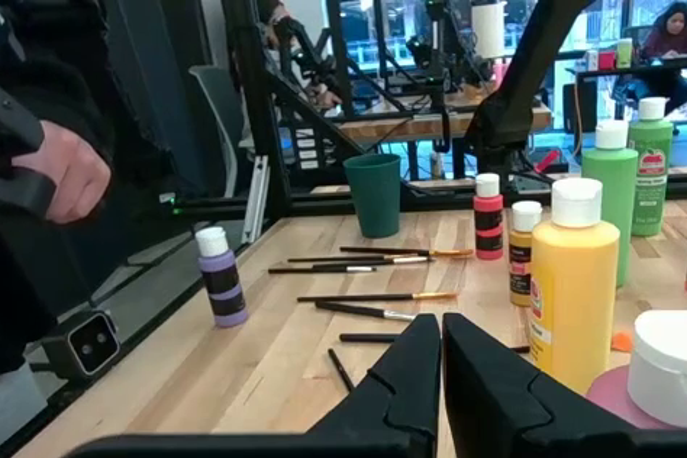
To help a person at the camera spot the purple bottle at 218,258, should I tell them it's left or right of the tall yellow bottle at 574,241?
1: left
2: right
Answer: 1
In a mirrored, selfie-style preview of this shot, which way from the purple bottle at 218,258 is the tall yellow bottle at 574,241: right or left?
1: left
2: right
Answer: 1
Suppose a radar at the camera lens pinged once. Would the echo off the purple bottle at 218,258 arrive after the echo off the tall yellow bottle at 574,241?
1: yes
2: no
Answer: 1
